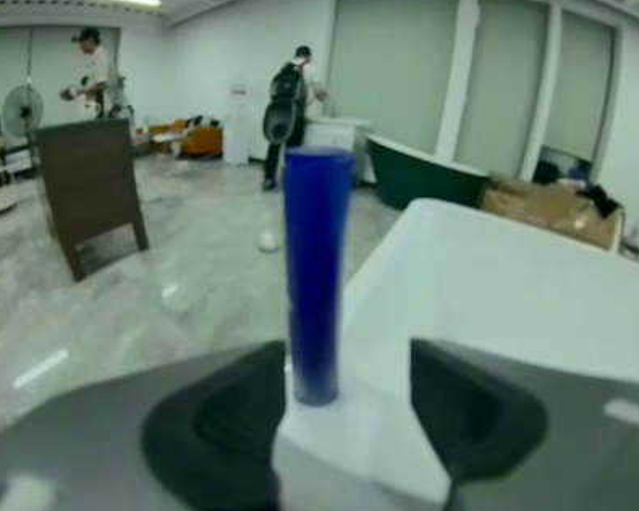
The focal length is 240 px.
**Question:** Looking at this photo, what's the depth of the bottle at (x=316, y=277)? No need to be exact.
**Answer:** It's about 0.1m away.

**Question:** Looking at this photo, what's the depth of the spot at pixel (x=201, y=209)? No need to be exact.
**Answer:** It's about 1.9m away.

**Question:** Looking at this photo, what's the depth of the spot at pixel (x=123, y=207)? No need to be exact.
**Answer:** It's about 1.1m away.

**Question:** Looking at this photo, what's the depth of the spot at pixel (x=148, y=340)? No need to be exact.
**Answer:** It's about 0.8m away.

